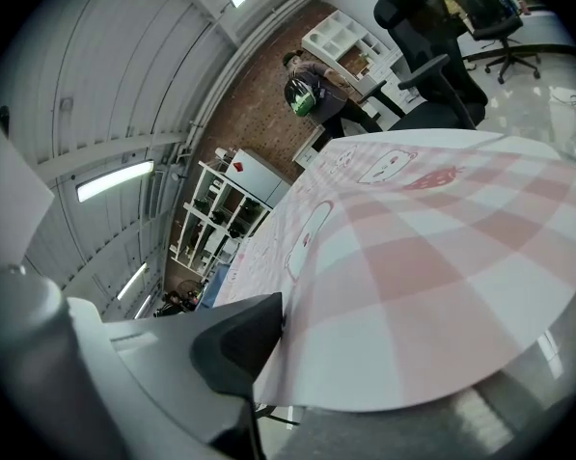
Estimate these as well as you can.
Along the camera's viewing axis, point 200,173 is 279.2 cm out.
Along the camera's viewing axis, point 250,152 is 225.2 cm out.
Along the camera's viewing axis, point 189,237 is 347.3 cm out.
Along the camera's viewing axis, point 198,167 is 272.2 cm out.
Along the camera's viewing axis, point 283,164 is 266.5 cm out.
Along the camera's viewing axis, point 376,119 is 199.0 cm out.
